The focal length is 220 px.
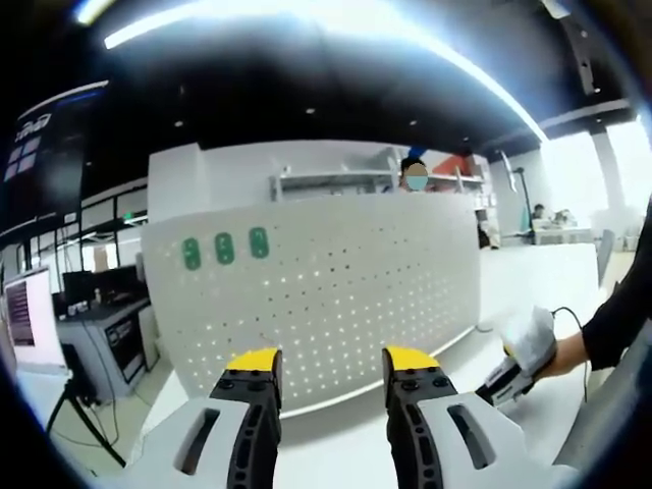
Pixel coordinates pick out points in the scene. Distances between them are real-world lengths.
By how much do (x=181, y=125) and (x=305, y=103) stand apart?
1.481m

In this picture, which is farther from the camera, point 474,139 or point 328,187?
point 474,139

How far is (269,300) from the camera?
12.00 inches

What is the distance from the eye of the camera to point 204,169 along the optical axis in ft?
7.713

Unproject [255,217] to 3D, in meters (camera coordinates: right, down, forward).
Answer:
(-0.107, -0.045, 0.297)

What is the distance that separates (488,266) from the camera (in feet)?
3.436

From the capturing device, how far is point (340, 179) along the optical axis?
2.648m

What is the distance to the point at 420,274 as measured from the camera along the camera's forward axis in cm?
40.0

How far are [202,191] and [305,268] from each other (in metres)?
2.597

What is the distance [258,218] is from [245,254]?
0.179ft

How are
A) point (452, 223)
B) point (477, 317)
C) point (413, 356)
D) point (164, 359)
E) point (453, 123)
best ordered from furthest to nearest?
point (453, 123), point (164, 359), point (477, 317), point (452, 223), point (413, 356)

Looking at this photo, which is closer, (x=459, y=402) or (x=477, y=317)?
(x=459, y=402)

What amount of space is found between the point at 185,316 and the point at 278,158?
282.6 centimetres

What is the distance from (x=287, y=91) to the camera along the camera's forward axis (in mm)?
1824

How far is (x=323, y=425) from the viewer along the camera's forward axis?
275 mm

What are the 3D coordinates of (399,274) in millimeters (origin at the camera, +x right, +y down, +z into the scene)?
(130, 48, 382)

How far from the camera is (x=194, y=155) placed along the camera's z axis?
2.207 metres
